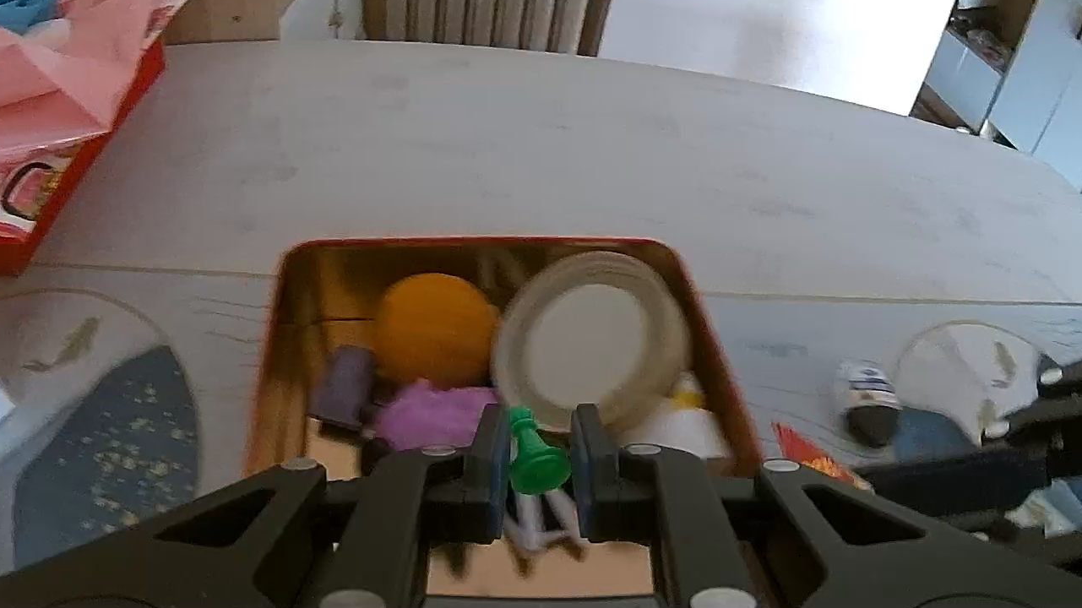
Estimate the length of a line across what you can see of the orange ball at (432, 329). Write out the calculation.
Actual size ≈ 4.9 cm
Edges: (374, 323), (492, 336)
Size in pixels = sqrt((492 - 374)^2 + (336 - 323)^2) = 119 px
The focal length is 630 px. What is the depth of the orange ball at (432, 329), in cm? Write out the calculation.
Distance from the camera = focal length * actual size / size in pixels = 630 * 4.9 / 119 = 25.9 cm
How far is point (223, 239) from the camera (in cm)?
34.6
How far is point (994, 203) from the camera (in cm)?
51.6
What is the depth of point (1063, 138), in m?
1.81
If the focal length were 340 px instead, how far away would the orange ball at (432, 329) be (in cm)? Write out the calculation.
Distance from the camera = focal length * actual size / size in pixels = 340 * 4.9 / 119 = 14.0 cm
